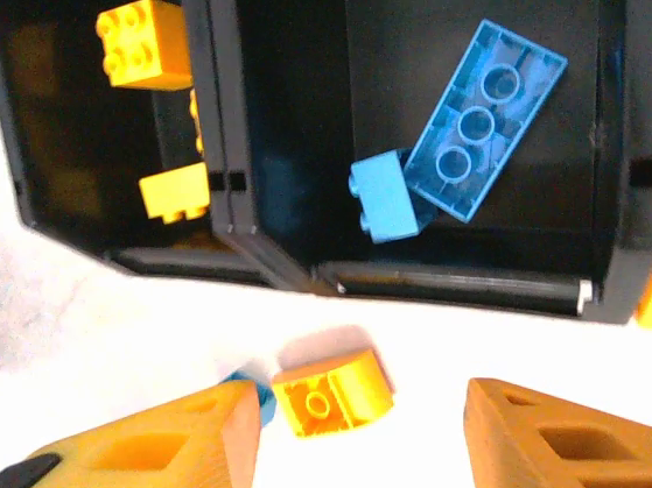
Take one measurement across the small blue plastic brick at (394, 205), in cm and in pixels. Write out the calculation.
Real span ≈ 3.2 cm
Endpoints: (378, 155), (405, 236)
Span in pixels = √((405 − 378)² + (236 − 155)²) = 85 px
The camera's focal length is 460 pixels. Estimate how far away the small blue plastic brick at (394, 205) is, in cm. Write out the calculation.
Distance from the camera = focal length × real span ÷ span in pixels = 460 × 3.2 ÷ 85 = 17.3 cm
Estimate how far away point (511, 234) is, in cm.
18.4
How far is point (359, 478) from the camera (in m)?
0.25
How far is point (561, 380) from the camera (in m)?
0.20
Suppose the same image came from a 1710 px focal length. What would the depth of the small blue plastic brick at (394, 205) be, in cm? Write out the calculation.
Distance from the camera = focal length × real span ÷ span in pixels = 1710 × 3.2 ÷ 85 = 64.4 cm
